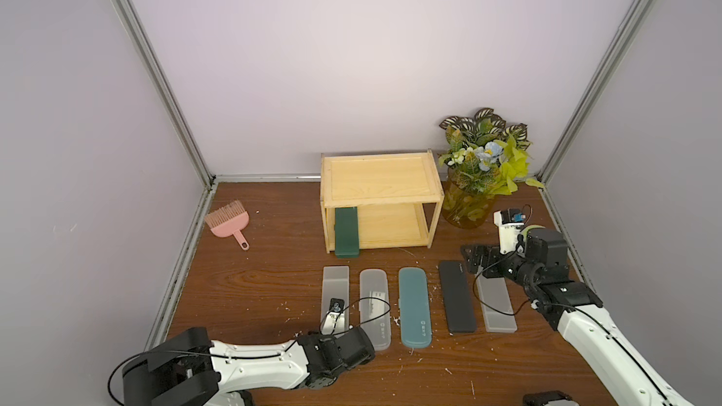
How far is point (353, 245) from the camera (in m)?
1.008
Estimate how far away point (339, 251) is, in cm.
99.5
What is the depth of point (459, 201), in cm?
110.8
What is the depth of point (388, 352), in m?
0.852
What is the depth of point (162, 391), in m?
0.433
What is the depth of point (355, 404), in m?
0.784
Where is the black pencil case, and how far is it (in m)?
(460, 306), 0.925 m
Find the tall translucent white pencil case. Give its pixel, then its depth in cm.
(499, 310), 70.2 cm
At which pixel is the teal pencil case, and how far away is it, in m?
(416, 328), 0.880 m
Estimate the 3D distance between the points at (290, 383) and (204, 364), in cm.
16.0
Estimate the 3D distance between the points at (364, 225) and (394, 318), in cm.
29.9
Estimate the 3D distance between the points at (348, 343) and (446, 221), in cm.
57.9
